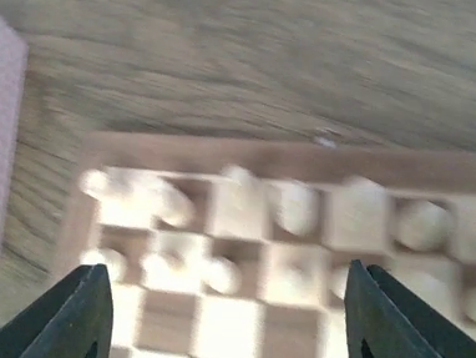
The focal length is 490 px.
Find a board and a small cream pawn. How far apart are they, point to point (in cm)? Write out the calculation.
Board: at (198, 351), depth: about 23.7 cm
Small cream pawn: at (425, 222), depth: about 24.3 cm
Offset in the image plane: about 12.9 cm
Depth offset = 24.3 - 23.7 = 0.6 cm
Distance = sqrt(offset in the image plane^2 + depth offset^2) = sqrt(12.9^2 + 0.6^2) = 12.9 cm
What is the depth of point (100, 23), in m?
0.352
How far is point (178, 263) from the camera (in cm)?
25.4
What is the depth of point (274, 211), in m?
0.258
